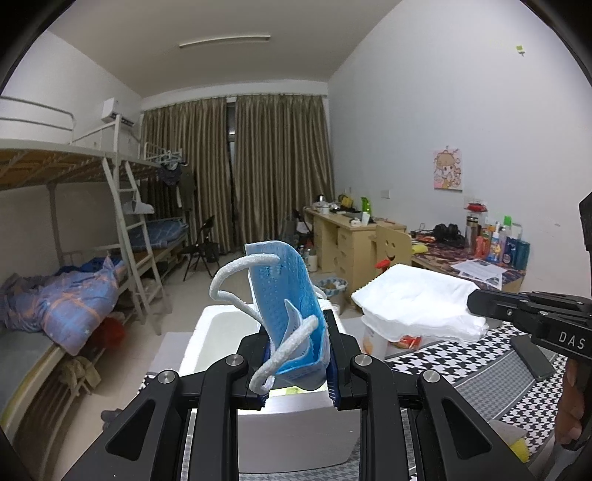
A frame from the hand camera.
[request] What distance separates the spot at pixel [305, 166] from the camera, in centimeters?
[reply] 361.0 cm or so.
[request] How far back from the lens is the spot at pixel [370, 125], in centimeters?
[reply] Looks like 224.4 cm.
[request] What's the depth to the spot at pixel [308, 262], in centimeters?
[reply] The depth is 290.9 cm.
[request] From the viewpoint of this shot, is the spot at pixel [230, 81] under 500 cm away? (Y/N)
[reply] Y
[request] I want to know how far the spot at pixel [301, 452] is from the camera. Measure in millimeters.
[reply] The camera is 169 mm from the spot at pixel [301, 452].
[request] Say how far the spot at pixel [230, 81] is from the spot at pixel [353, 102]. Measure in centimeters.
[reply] approx 219.8 cm
